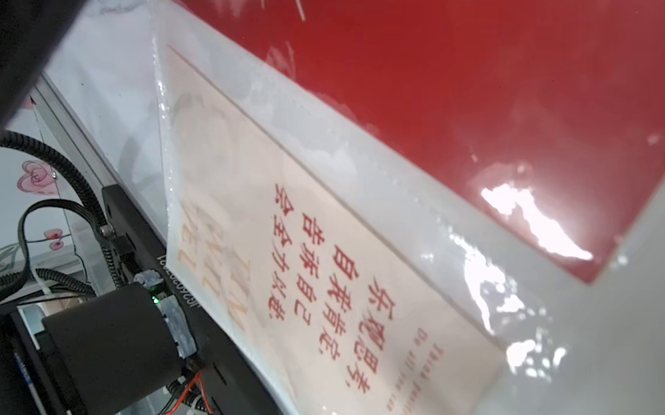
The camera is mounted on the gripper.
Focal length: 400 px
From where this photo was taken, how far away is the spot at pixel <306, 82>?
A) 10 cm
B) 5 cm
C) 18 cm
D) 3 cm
A
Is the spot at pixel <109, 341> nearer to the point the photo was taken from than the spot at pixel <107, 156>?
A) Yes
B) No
A
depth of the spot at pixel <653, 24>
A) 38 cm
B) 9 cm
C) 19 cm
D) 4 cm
D
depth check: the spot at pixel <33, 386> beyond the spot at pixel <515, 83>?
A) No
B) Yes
B
